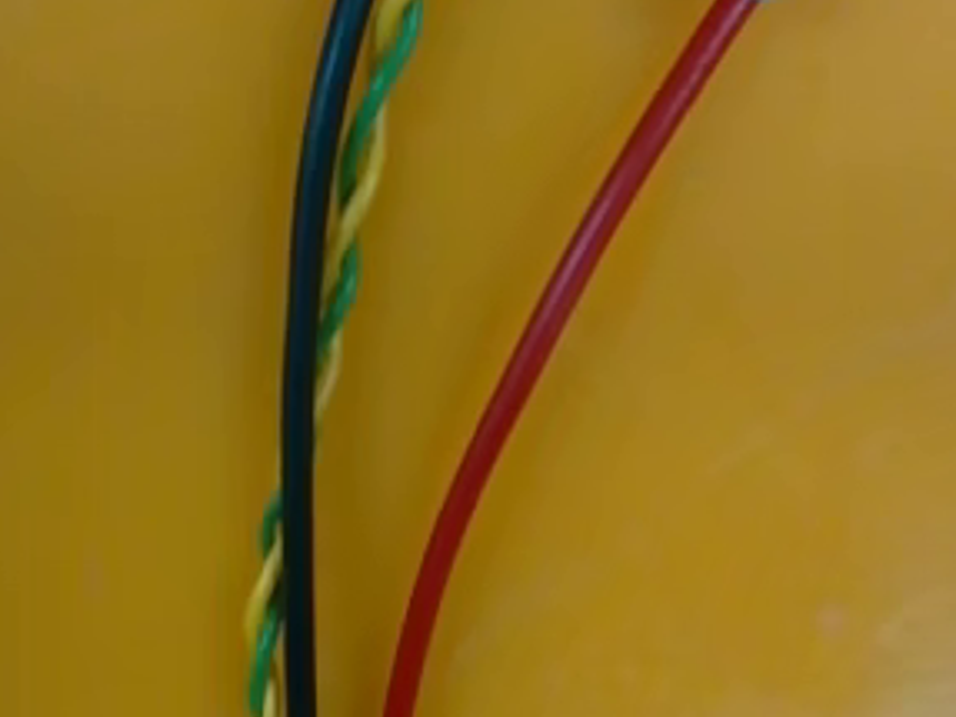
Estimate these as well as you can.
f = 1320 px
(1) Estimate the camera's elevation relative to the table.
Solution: It's 3.0 inches up.
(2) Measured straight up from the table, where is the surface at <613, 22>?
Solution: It's 0.0 inches up.
